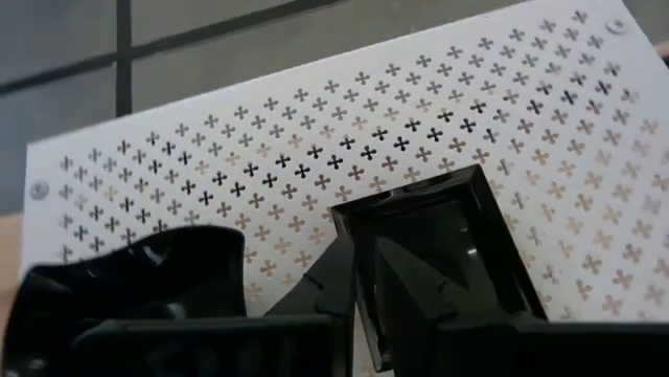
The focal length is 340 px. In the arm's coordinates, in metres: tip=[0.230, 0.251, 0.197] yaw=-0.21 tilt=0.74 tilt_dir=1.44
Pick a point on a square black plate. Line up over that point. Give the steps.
Square black plate: at (444, 225)
Going straight down, the gripper lands at: (368, 268)
Gap right in the image ≈ 0.031 m
Gap up in the image ≈ 0.016 m
Image right, in the arm's axes = (cos(yaw), sin(yaw)) = (cos(-0.21), sin(-0.21)) = (0.978, -0.208)
Image up, in the arm's axes = (-sin(yaw), cos(yaw)) = (0.208, 0.978)
Move = gap right × image right + gap up × image up = 0.031 × (0.978, -0.208) + 0.016 × (0.208, 0.978) = (0.034, 0.009) m
Target = tip + move = (0.230, 0.251) + (0.034, 0.009) = (0.264, 0.260) m
Distance to move = √(0.034² + 0.009²) = 0.035 m
Lined up already (within 0.02 m)? 0.035 ≥ 0.02, so no
